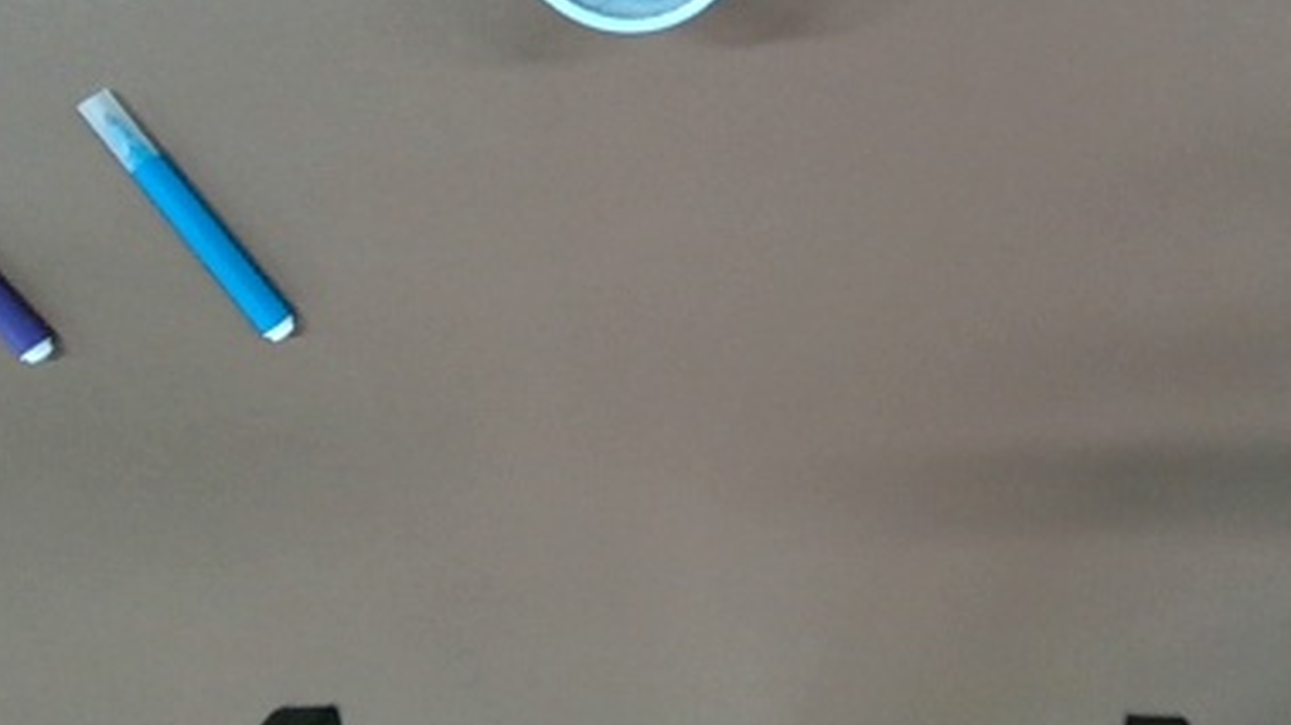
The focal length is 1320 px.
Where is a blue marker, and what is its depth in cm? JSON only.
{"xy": [103, 110], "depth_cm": 58.2}
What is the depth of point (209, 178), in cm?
59.5
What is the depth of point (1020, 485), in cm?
64.5
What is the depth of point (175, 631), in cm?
66.6
